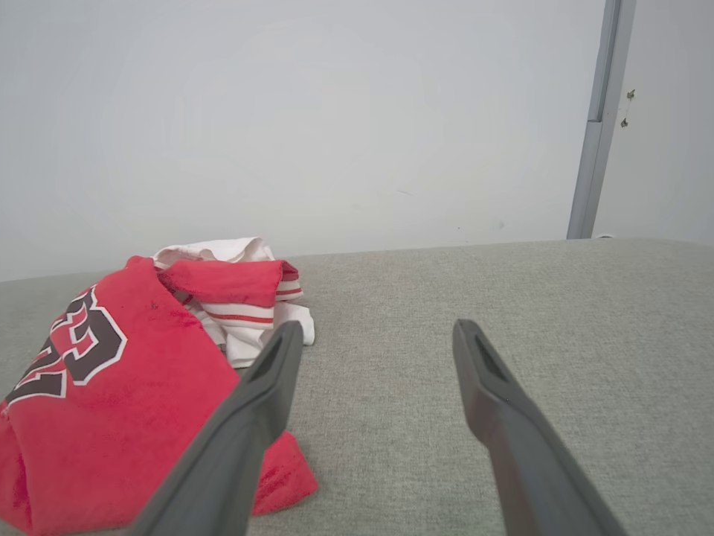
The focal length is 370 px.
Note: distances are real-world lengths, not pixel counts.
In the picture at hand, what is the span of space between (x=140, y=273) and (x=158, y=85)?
0.37m

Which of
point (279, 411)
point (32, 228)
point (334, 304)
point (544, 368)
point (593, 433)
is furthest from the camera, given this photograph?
point (32, 228)

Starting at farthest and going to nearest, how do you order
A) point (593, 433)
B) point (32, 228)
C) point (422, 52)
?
point (32, 228) > point (422, 52) > point (593, 433)

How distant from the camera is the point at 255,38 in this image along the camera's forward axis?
468 millimetres

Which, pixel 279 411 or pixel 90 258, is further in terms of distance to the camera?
pixel 90 258

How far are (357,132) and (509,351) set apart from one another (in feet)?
1.24

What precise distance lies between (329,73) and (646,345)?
457 mm

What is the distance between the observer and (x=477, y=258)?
37.6 cm

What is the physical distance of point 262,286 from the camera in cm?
25.8

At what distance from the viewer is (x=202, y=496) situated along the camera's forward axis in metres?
0.06

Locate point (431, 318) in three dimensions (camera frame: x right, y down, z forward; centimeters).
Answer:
(5.9, 4.0, 29.0)

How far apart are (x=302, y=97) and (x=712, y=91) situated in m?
0.59

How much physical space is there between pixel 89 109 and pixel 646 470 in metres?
0.71

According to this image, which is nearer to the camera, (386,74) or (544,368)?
(544,368)

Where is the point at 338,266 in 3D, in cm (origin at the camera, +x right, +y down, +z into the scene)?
(-2.0, -0.1, 38.9)

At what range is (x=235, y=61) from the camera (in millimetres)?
482

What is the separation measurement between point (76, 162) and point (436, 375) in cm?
62.2

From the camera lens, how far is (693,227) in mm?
599

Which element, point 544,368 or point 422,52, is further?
point 422,52

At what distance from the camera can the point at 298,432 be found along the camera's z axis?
0.707 feet

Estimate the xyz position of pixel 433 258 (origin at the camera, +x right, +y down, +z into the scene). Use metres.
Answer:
(0.081, -0.010, 0.387)

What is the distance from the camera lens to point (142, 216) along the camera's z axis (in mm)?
598

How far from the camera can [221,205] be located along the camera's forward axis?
0.58 meters
